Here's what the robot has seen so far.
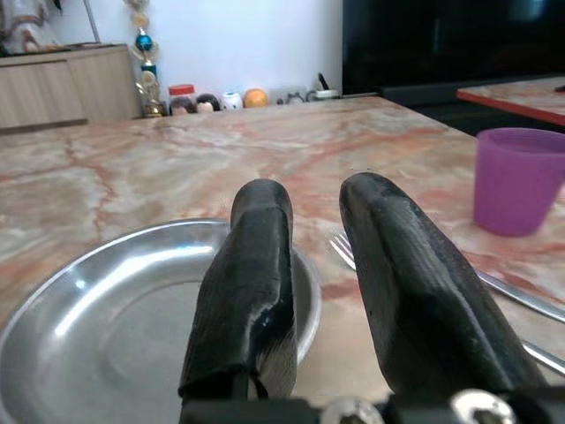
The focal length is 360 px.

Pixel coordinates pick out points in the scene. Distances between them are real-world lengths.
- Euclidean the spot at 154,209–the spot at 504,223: 35.3 cm
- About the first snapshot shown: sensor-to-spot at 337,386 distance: 18.9 cm
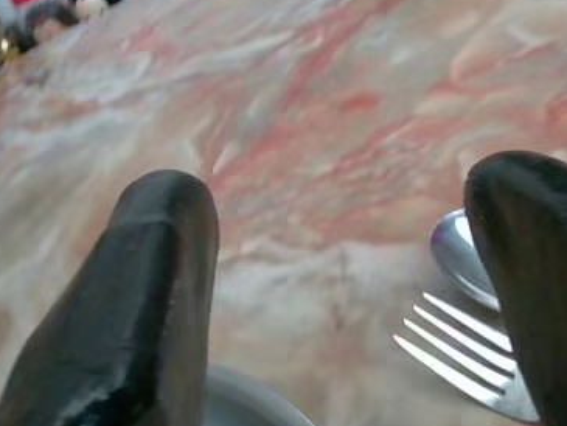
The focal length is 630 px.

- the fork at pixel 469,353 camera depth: 18.9 cm
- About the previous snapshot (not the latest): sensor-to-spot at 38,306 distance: 23.8 cm
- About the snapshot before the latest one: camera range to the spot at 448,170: 45.5 cm
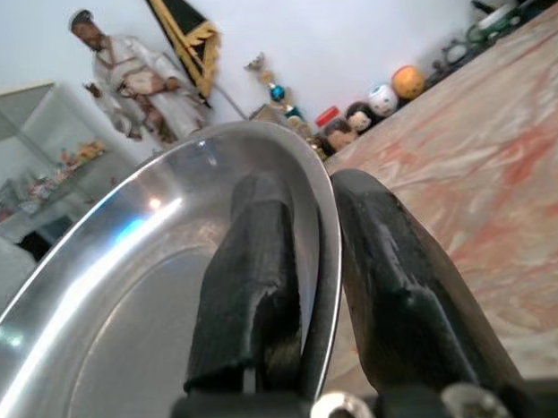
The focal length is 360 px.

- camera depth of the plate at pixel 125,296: 19.5 cm
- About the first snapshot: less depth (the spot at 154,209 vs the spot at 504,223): The spot at 504,223
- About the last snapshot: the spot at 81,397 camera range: 16.6 cm
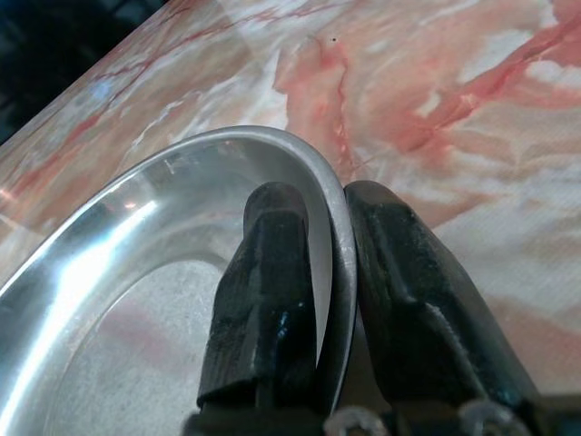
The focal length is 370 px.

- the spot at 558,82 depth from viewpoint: 13.1 cm
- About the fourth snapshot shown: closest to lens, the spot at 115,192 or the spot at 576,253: The spot at 576,253
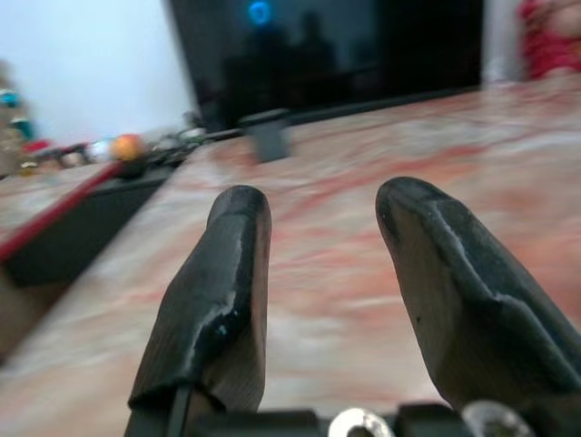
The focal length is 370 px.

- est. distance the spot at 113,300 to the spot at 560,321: 33.7 cm
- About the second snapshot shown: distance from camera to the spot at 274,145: 34.3 cm
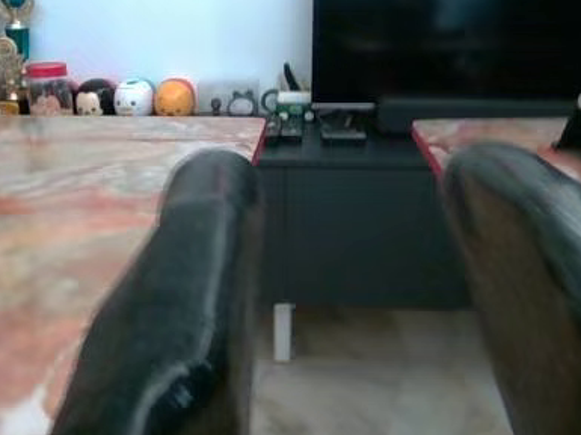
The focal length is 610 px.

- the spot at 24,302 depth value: 39.9 cm
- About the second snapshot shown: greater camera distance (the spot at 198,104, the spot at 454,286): The spot at 198,104
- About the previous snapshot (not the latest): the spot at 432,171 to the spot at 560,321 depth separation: 38.4 cm
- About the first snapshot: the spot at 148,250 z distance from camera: 29.7 cm
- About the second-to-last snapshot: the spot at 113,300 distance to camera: 32.6 cm
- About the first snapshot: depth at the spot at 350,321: 23.1 cm
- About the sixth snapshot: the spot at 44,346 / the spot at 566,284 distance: 34.1 cm
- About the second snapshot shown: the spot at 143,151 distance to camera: 40.7 cm
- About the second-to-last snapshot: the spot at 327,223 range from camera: 37.7 cm
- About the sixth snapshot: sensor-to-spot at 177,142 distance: 77.2 cm
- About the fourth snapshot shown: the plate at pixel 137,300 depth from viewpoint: 18.1 cm
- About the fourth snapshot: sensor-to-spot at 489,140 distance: 13.0 cm
